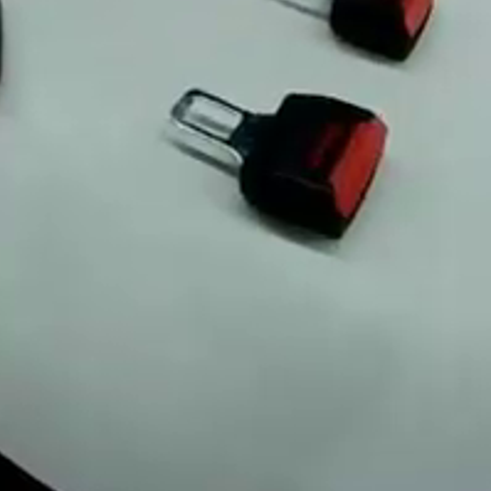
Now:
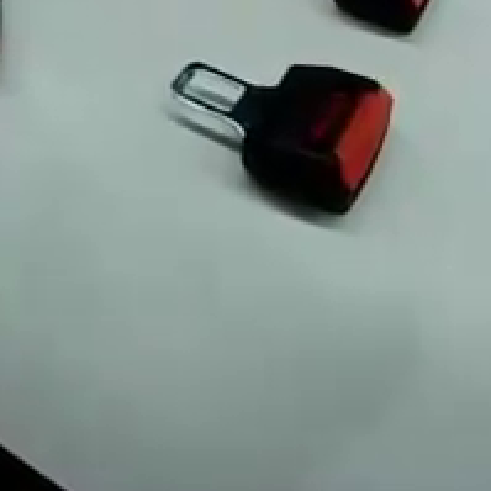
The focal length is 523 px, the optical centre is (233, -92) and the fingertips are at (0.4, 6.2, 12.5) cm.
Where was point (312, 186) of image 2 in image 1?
[307, 212]
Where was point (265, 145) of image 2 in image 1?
[262, 173]
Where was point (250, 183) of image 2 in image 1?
[247, 208]
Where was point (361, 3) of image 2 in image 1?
[357, 31]
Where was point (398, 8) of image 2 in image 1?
[393, 37]
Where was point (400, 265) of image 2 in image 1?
[393, 288]
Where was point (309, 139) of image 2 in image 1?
[305, 167]
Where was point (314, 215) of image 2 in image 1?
[309, 240]
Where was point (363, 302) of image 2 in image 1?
[355, 323]
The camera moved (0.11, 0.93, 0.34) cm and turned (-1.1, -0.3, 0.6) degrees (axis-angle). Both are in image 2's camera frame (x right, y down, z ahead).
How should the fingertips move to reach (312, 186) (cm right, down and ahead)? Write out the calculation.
Same point in image 1: (307, 212)
Lens distortion: too large to triangulate
Depth ~ 17.1 cm
Right of the camera ~ 2.9 cm
Down from the camera ~ 10.2 cm
Offset = (right, down, depth) - fingertips = (2.9, 10.2, 17.1) - (0.4, 6.2, 12.5) = (2.5, 4.0, 4.6) cm
Would the fingertips close on that exact spot? no
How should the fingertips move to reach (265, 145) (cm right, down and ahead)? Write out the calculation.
Same point in image 1: (262, 173)
Lens distortion: too large to triangulate
Depth ~ 17.8 cm
Right of the camera ~ 1.2 cm
Down from the camera ~ 8.7 cm
Offset = (right, down, depth) - fingertips = (1.2, 8.7, 17.8) - (0.4, 6.2, 12.5) = (0.8, 2.5, 5.3) cm
Would the fingertips close on that exact spot? no
